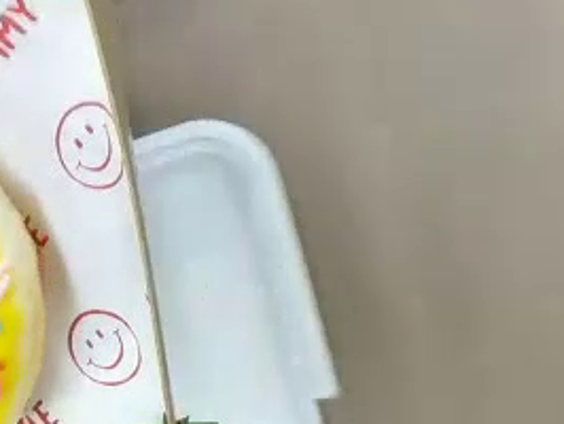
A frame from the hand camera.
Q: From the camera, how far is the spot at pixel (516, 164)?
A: The spot at pixel (516, 164) sits about 45.2 centimeters away.
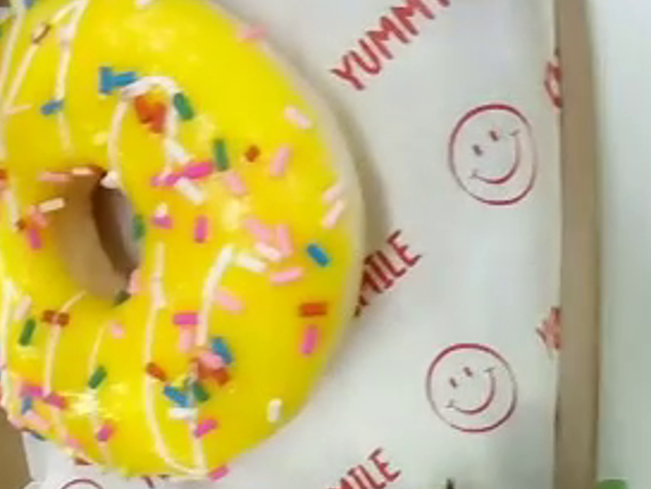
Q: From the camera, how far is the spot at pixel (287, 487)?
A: The spot at pixel (287, 487) sits about 17.7 centimeters away.
